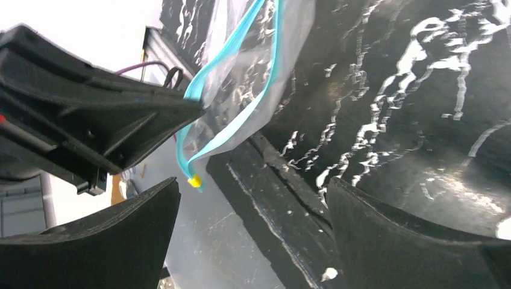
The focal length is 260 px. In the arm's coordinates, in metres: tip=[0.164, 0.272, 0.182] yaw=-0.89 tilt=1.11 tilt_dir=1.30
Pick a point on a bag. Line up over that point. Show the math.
Bag: at (260, 28)
Where the gripper would land: (382, 159)
Offset right in the image ~ -0.174 m
Offset up in the image ~ 0.179 m
Image right, in the arm's axes = (cos(yaw), sin(yaw)) = (cos(-0.89), sin(-0.89)) = (0.629, -0.777)
Image up, in the arm's axes = (-sin(yaw), cos(yaw)) = (0.777, 0.629)
Move = offset right * image right + offset up * image up = -0.174 * (0.629, -0.777) + 0.179 * (0.777, 0.629) = (0.030, 0.248) m
Target = tip + move = (0.164, 0.272) + (0.030, 0.248) = (0.194, 0.520) m
Length of the move = sqrt(0.030**2 + 0.248**2) = 0.250 m
Lined up before the move (within 0.02 m)? 0.250 >= 0.02, so no
